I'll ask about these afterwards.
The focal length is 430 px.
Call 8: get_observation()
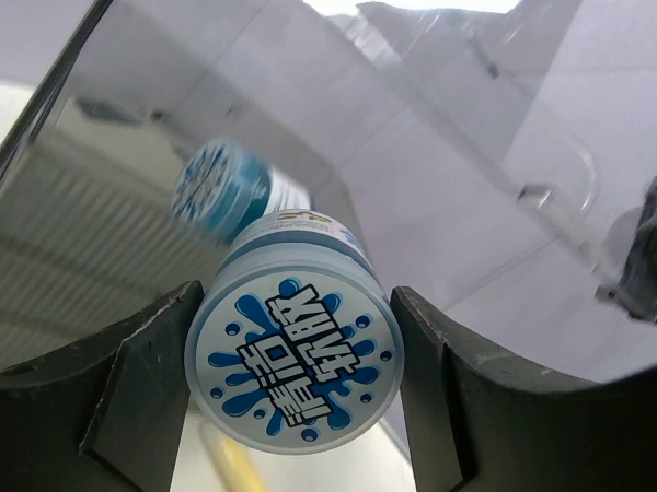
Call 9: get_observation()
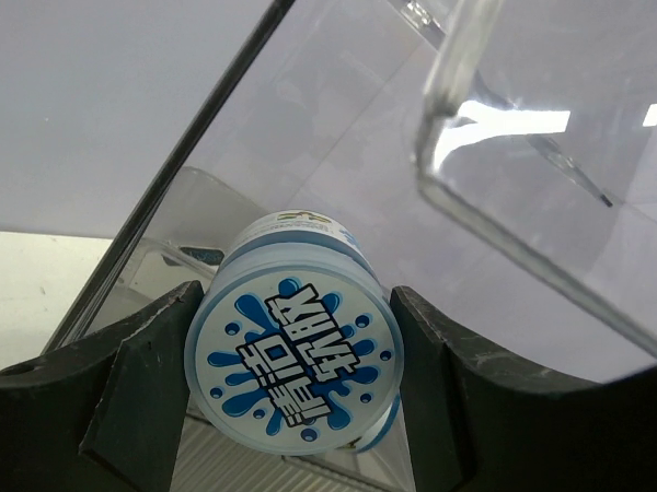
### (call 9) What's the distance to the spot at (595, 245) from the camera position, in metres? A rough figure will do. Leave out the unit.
0.44

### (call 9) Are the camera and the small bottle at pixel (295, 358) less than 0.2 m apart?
Yes.

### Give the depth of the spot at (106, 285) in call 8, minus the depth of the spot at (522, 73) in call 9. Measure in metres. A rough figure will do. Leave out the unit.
-0.24

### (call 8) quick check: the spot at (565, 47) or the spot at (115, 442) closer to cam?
spot at (115, 442)

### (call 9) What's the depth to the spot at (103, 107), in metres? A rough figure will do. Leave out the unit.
0.34

